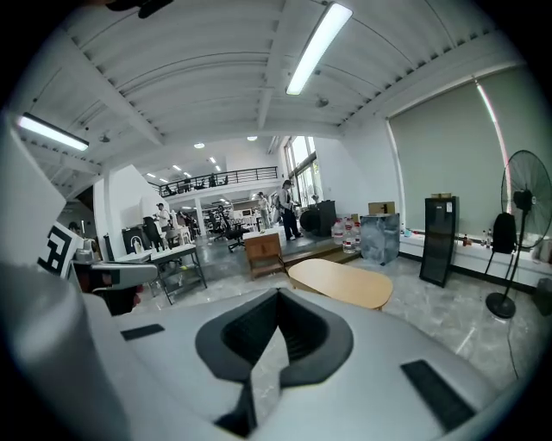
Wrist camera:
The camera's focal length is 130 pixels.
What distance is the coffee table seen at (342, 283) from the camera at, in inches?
It's roughly 39 in from the lens.

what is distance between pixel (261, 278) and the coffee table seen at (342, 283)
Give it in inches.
Estimated: 61 in.

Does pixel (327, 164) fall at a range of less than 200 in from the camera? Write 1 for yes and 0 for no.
1

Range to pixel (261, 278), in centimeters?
Around 221 cm.

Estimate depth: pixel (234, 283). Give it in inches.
Pixel (234, 283) sits about 84 in away.

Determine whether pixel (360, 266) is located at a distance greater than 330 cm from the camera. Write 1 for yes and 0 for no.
0

